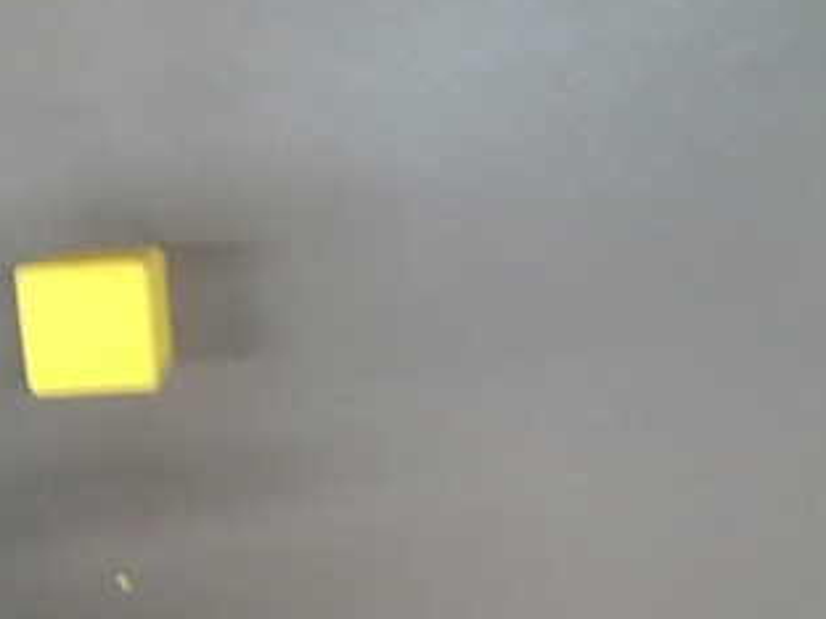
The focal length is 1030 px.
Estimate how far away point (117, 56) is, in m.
0.41
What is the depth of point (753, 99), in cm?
40.5
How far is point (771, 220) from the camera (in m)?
0.42
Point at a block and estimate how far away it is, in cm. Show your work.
Pixel: (93, 308)
Edge pixels: (90, 252), (100, 395)
Size in the image = sqrt((100 - 90)^2 + (395 - 252)^2) = 143 px
Actual size ≈ 5.4 cm
Distance from the camera = focal length * actual size / size in the image = 1030 * 5.4 / 143 = 38.9 cm
